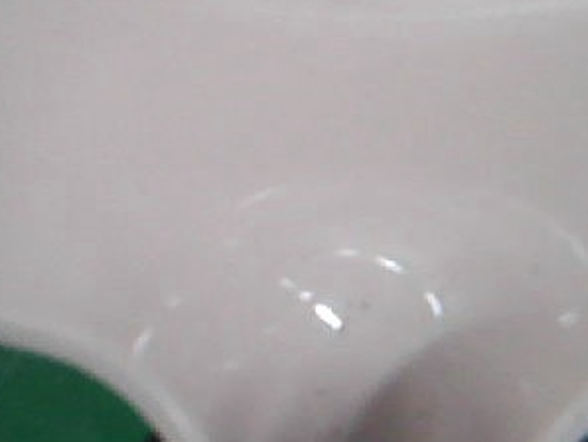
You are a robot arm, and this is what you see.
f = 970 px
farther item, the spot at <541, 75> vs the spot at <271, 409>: the spot at <541, 75>
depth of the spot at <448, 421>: 3.9 inches
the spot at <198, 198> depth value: 4.6 inches
